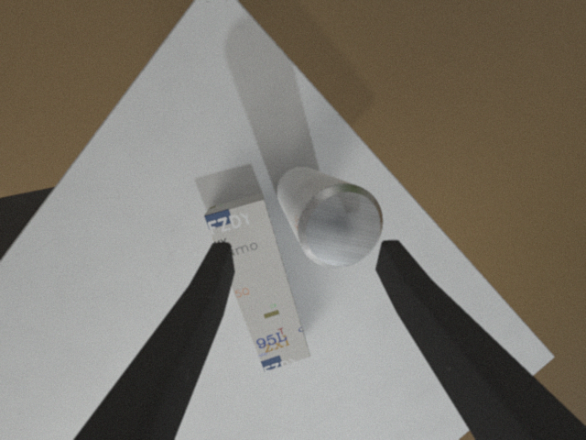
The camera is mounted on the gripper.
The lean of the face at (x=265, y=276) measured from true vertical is 90°.
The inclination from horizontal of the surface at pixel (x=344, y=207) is 0°.
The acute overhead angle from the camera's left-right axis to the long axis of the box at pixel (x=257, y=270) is 76°.
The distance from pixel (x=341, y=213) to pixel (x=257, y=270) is 14.0cm.
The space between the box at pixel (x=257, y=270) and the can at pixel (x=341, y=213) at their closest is 1.4cm.
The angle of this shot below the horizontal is 71°.
